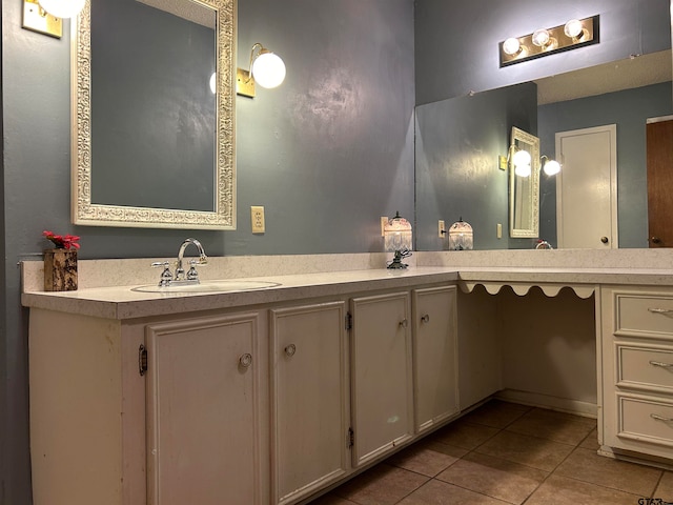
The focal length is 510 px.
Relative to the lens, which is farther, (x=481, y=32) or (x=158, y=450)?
(x=481, y=32)

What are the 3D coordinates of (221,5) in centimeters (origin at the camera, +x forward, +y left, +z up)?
(200, 45, 97)

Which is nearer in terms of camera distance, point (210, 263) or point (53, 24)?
point (53, 24)

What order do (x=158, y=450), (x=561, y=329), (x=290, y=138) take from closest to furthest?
1. (x=158, y=450)
2. (x=290, y=138)
3. (x=561, y=329)

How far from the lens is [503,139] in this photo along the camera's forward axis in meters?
2.82

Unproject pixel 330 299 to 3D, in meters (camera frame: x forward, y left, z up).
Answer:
(1.79, 0.02, -0.17)

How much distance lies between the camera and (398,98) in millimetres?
3043

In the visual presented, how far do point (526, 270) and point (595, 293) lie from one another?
314 mm

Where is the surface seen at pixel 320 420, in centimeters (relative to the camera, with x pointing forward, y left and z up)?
(173, 6, -57)

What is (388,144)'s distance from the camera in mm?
2955

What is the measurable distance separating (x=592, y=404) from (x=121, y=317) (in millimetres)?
2500

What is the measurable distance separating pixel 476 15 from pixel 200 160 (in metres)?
1.95

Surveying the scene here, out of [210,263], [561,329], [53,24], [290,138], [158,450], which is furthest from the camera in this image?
[561,329]

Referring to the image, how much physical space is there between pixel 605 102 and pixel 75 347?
251cm

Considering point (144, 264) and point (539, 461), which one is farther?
point (539, 461)

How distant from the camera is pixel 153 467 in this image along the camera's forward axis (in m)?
1.24

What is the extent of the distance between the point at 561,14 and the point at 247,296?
2.29 metres

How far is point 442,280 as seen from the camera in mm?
2367

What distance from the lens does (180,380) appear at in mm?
1308

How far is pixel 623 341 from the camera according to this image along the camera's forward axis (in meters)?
2.07

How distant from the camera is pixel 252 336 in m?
1.50

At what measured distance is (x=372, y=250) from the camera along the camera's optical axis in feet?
9.20

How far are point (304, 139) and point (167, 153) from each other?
75 cm
